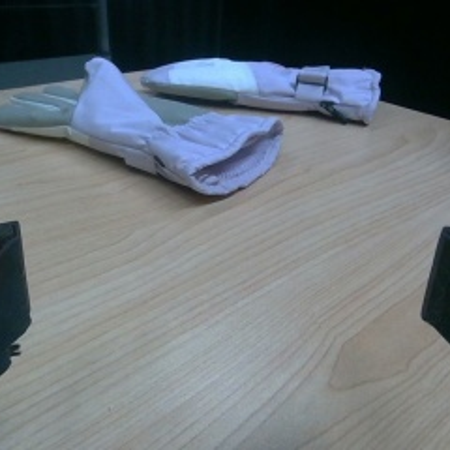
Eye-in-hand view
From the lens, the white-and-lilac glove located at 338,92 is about 0.40 m away.
